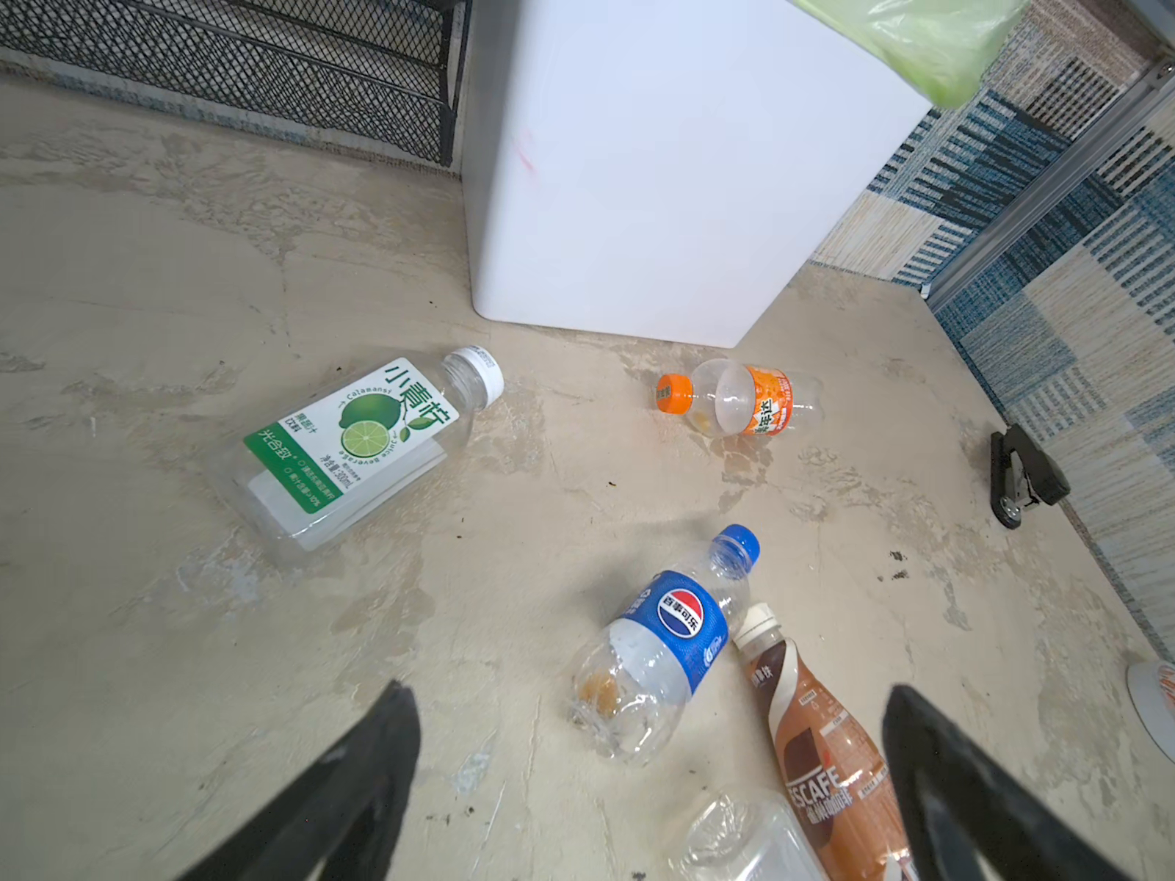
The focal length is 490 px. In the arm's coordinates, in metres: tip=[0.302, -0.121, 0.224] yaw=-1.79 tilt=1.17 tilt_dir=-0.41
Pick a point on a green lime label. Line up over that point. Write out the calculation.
Green lime label: at (328, 448)
Spot straight below the gripper: (477, 793)
Error right in the image ≈ -0.110 m
Error up in the image ≈ 0.136 m
Image right, in the arm's axes = (cos(yaw), sin(yaw)) = (cos(-1.79), sin(-1.79)) = (-0.217, -0.976)
Image up, in the arm's axes = (-sin(yaw), cos(yaw)) = (0.976, -0.217)
Move = error right * image right + error up * image up = -0.110 * (-0.217, -0.976) + 0.136 * (0.976, -0.217) = (0.157, 0.078) m
New position = tip + move = (0.302, -0.121) + (0.157, 0.078) = (0.459, -0.043) m
Distance to move = sqrt(0.157^2 + 0.078^2) = 0.175 m
Already lined up (within 0.02 m)? 0.175 >= 0.02, so no
